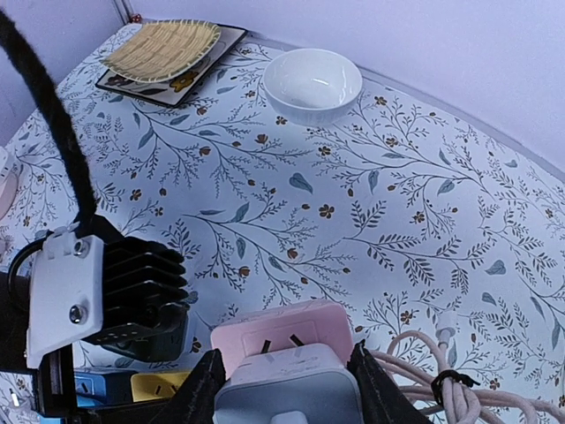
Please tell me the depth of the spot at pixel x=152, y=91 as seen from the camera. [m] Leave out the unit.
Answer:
0.410
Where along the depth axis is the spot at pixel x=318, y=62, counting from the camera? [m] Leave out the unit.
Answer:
0.362
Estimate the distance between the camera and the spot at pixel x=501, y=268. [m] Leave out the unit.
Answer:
0.286
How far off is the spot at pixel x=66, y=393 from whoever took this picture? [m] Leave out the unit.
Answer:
0.103
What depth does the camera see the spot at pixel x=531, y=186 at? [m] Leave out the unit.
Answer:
0.329
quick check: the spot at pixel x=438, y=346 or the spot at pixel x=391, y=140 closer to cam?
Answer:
spot at pixel x=438, y=346
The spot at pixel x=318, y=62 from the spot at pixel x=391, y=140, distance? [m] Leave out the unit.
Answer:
0.141
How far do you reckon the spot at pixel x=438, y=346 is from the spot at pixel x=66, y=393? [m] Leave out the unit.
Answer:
0.312
